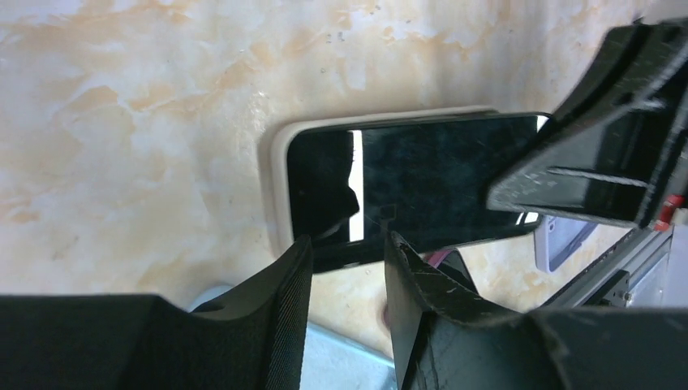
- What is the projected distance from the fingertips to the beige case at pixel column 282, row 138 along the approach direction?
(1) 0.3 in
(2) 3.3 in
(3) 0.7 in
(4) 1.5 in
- 4
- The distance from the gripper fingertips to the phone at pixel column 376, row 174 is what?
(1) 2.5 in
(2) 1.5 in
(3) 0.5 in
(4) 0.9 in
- 2
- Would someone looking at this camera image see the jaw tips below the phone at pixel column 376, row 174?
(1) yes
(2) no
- 1
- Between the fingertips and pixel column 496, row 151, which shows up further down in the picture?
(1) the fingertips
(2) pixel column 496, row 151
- 1
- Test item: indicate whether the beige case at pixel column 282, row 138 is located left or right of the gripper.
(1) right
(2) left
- 2
